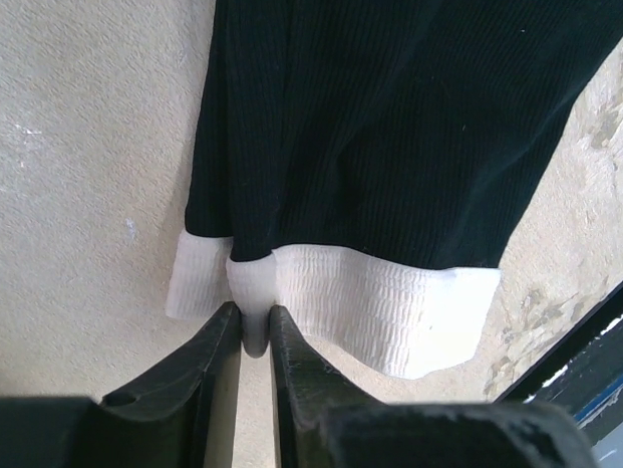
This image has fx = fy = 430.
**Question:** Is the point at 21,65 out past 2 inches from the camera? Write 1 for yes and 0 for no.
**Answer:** 1

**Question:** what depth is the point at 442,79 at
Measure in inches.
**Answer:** 5.4

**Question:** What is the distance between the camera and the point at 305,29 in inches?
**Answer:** 4.7

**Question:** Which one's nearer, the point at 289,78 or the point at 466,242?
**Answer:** point at 289,78

